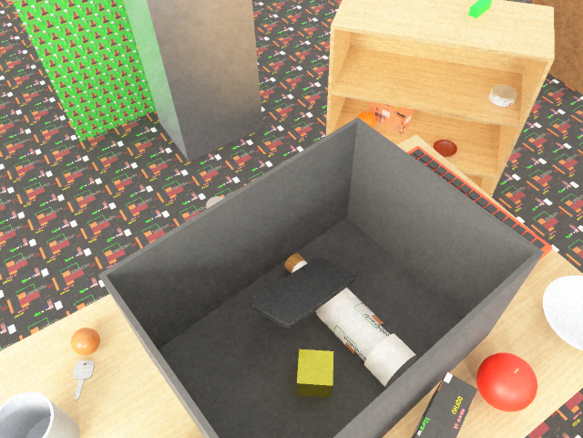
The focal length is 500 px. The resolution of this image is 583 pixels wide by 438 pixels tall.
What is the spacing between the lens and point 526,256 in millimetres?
580

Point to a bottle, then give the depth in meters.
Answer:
[363,332], 0.679 meters

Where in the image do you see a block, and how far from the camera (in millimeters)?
[315,373], 658 millimeters

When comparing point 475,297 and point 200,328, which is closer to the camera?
point 475,297

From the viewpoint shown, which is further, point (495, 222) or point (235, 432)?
point (235, 432)

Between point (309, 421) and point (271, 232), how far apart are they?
0.264m

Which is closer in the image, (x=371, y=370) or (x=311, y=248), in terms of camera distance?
(x=371, y=370)

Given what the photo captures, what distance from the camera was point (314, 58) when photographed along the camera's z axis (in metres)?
2.743

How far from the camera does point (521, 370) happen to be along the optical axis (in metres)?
0.636

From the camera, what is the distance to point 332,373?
0.657 metres

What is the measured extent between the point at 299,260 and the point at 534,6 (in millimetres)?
1352

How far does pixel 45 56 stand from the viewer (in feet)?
6.626

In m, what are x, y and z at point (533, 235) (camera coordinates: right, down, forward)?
(0.398, 0.028, 0.824)

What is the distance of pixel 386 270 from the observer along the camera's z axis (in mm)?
806

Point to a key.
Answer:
(82, 374)

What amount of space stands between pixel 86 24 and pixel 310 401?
6.231 feet

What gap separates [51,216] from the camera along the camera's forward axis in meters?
2.106

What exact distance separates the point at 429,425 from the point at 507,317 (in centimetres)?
26.4

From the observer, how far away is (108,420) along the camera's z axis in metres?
0.675

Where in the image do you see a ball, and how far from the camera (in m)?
(85,341), 0.706 m

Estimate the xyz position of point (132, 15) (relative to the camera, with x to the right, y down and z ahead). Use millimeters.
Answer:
(-613, -782, 1934)
